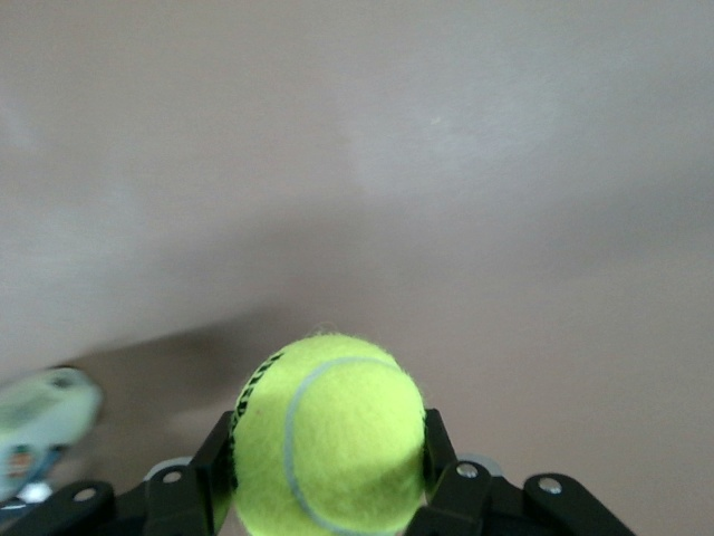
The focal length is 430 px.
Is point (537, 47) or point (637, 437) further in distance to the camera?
point (637, 437)

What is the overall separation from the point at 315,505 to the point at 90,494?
5.5 centimetres

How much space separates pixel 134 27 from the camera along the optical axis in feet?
1.166

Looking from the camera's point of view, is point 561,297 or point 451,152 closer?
point 451,152

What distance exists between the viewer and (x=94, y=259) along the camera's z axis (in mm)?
394

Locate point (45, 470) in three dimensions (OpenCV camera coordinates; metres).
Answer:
(-0.274, 0.175, 0.373)

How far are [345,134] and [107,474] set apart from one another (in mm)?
412

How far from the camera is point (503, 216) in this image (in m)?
0.384

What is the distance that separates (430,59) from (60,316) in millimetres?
408

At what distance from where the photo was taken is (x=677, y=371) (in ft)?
1.350

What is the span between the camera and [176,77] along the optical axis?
0.363 metres

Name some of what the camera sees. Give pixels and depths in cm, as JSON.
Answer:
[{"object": "ball", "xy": [330, 434], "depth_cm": 12.0}]

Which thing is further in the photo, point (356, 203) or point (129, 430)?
point (129, 430)

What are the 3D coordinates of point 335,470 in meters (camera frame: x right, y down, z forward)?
(-0.007, 0.055, 0.117)

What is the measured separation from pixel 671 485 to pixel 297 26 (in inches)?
22.22

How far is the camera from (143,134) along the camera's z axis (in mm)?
372

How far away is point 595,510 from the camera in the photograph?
0.310 feet

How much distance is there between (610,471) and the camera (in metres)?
0.433
